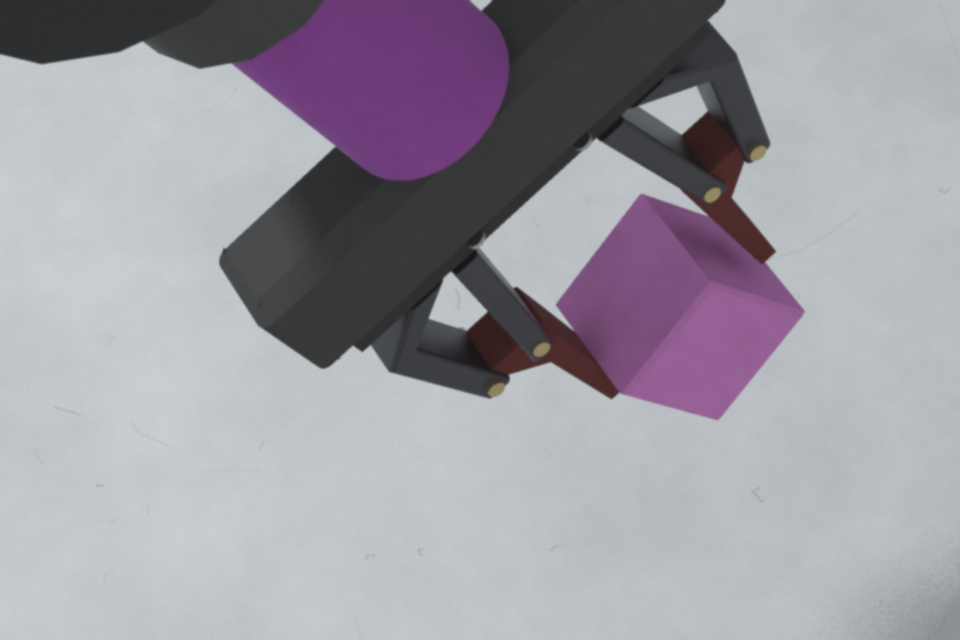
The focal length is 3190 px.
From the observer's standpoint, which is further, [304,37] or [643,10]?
[643,10]

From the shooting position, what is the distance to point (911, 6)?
3.519ft

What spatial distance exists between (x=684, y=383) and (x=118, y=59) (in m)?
0.329

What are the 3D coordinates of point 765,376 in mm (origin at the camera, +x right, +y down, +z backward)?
(90, 18, -1006)

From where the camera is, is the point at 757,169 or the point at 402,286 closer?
the point at 402,286

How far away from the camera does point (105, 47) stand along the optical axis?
2.050 ft

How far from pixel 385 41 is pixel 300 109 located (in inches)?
1.08

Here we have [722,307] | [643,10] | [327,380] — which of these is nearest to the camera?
[643,10]

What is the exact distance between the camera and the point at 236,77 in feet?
3.490

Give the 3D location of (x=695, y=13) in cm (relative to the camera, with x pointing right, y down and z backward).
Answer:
(4.9, -7.0, -72.7)

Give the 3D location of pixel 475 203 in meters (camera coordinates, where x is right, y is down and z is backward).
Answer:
(-0.001, -0.027, -0.734)

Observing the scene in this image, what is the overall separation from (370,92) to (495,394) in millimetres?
128

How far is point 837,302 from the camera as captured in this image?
40.11 inches

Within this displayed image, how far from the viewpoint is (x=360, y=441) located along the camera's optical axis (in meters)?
0.998

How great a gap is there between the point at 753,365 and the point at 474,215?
113 mm

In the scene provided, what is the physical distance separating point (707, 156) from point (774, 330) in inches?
2.23

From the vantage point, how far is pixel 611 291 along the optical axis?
810 millimetres

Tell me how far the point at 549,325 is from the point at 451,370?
2.9 cm

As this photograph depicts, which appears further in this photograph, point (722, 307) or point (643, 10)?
point (722, 307)

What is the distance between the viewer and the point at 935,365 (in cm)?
100.7

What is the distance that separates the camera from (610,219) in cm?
103.5

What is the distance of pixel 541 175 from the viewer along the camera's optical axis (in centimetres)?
74.7

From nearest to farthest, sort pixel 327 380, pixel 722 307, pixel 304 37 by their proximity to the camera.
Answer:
pixel 304 37 < pixel 722 307 < pixel 327 380
